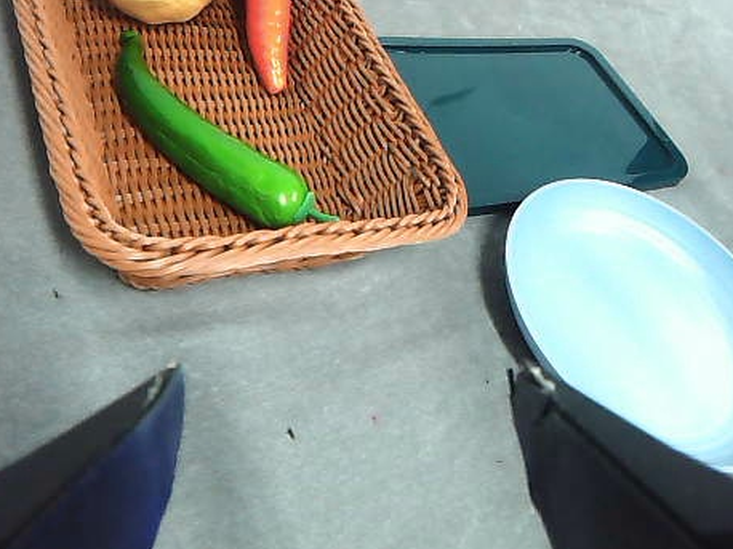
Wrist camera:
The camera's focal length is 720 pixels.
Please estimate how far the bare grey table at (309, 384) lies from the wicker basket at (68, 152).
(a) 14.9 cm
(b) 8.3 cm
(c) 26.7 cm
a
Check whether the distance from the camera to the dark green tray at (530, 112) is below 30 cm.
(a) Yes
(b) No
b
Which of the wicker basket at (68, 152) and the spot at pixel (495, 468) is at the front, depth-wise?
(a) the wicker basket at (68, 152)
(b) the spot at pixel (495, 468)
a
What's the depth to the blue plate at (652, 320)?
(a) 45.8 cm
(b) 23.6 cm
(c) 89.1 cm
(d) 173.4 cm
a
